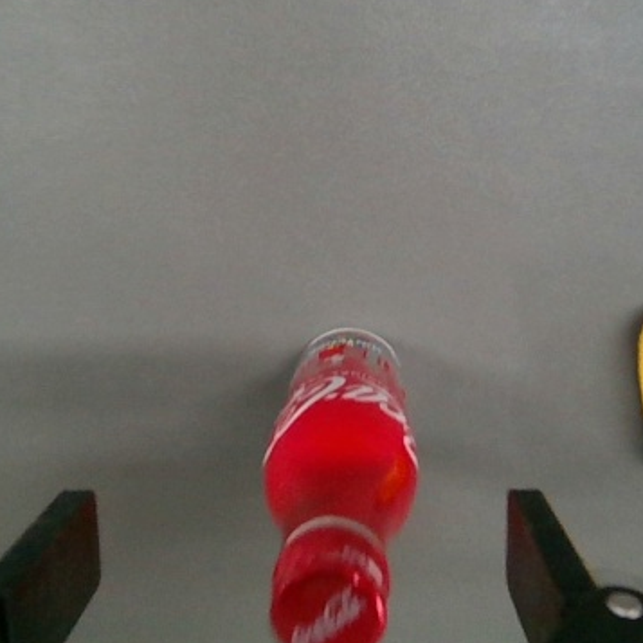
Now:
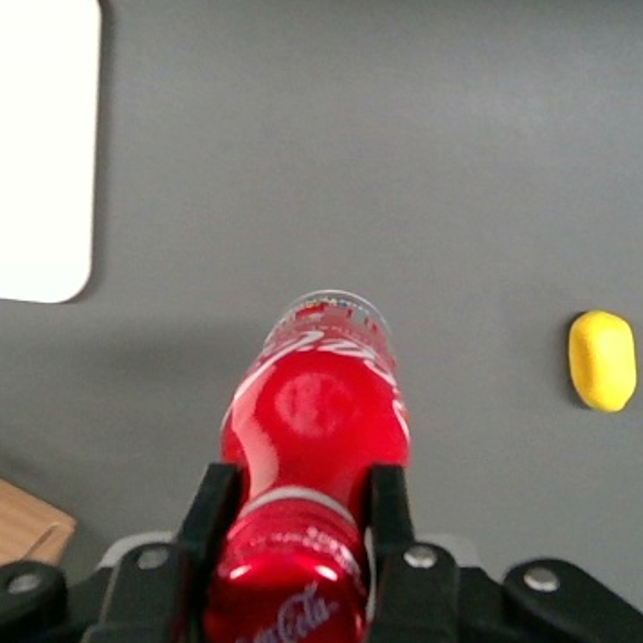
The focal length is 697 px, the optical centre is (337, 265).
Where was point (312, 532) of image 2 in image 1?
moved
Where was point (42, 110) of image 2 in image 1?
out of view
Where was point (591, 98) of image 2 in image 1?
out of view
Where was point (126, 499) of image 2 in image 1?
out of view
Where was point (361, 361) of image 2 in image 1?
moved
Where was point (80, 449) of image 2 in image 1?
out of view
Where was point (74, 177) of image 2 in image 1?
out of view
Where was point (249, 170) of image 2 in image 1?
[63, 84]
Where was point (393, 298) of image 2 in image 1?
[327, 294]
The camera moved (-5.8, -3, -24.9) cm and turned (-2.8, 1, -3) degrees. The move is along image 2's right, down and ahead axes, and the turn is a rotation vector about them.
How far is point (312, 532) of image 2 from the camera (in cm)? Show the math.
In image 1: it moved, so can't triangulate
Depth by eye: about 11.0 cm
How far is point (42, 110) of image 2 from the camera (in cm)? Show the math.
In image 1: out of view, so can't triangulate
Depth by eye: about 56.0 cm
